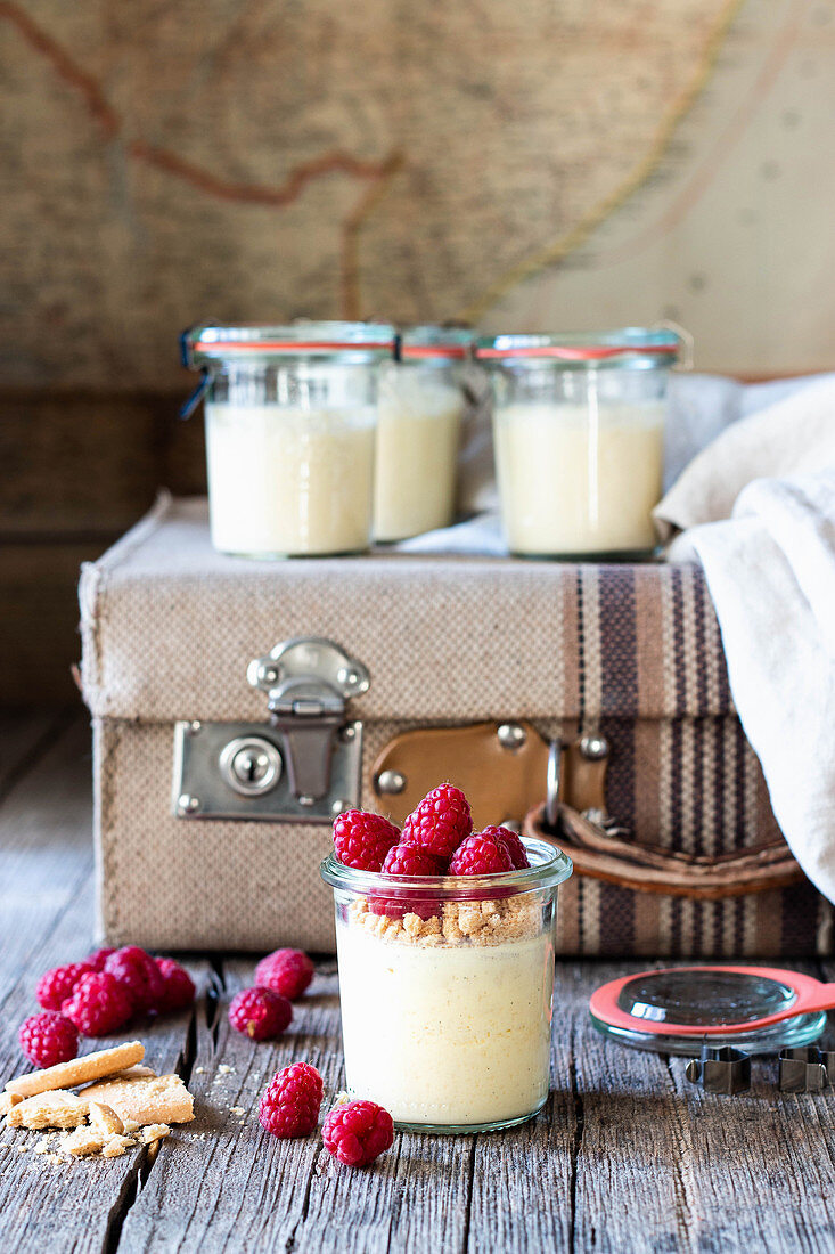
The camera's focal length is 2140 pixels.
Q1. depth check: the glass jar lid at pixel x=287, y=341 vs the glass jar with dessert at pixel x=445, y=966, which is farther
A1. glass jar lid

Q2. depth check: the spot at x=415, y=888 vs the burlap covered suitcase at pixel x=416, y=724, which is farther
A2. burlap covered suitcase at pixel x=416, y=724

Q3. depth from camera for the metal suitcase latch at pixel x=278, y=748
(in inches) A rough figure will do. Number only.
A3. 28

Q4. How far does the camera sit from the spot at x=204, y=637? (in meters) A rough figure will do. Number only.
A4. 0.69

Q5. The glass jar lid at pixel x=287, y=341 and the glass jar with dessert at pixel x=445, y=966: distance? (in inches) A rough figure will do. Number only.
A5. 10

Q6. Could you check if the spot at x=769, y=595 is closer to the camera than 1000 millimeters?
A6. yep

